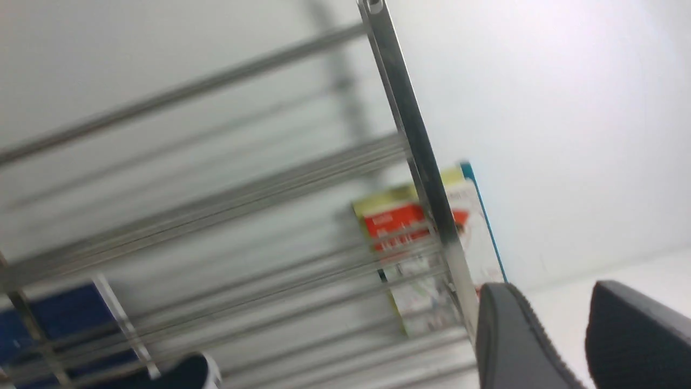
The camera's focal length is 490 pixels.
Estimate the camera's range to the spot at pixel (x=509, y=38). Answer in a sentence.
The camera is 26 inches from the spot at pixel (x=509, y=38).
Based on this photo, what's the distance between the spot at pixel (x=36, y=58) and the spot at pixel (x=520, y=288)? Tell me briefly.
About 31 inches apart.
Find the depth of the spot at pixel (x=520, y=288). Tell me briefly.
30 inches from the camera.
